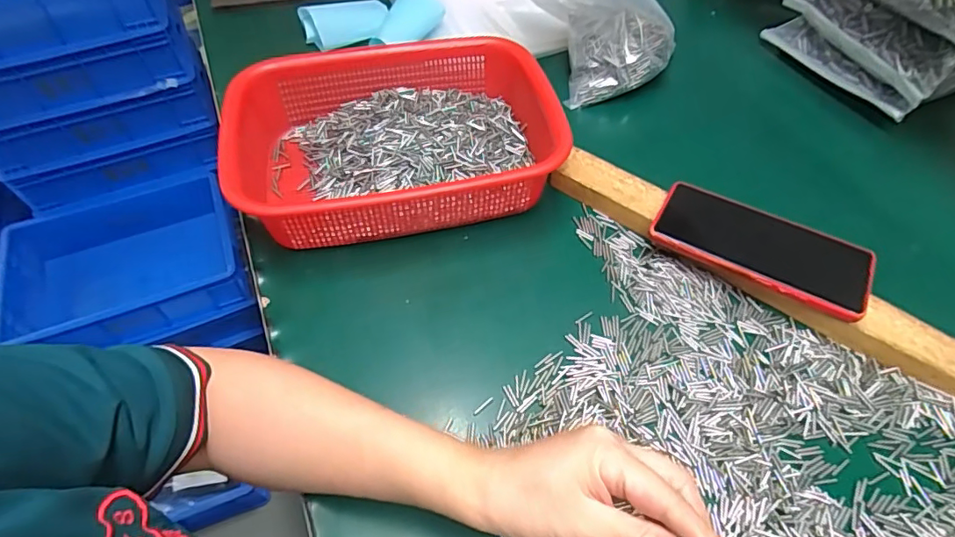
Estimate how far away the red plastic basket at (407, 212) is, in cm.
49.6
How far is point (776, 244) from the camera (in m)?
0.429
